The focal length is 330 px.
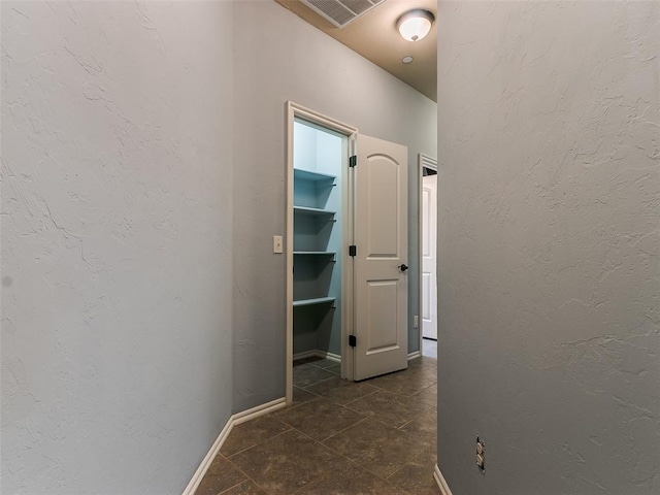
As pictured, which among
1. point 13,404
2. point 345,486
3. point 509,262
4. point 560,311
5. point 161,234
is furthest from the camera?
point 345,486

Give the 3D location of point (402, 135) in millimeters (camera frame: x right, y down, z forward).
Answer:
(721, -1109, 3287)

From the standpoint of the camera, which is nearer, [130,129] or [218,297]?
[130,129]

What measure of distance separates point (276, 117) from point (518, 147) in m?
1.73

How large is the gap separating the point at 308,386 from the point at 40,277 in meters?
2.31

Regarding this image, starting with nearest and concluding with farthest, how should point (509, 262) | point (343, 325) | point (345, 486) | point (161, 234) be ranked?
point (509, 262) → point (161, 234) → point (345, 486) → point (343, 325)

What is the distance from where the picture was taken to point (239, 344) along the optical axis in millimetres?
2031

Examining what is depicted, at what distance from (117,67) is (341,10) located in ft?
6.26

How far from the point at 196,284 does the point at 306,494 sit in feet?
3.33

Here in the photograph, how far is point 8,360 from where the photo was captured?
0.58 metres

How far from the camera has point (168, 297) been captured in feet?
3.87

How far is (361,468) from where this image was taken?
160 cm

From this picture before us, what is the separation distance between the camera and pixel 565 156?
736mm

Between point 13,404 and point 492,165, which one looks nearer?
point 13,404

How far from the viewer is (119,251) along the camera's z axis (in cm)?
91

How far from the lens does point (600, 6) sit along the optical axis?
643mm

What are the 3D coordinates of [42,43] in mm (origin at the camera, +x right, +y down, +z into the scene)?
(-567, -402, 655)

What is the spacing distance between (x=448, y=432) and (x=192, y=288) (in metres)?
1.23

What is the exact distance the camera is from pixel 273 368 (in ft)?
7.25

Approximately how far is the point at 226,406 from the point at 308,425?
0.51 meters

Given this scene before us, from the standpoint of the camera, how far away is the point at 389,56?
2.88 m

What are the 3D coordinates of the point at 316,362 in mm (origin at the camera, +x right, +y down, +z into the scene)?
(-139, 1151, 3318)
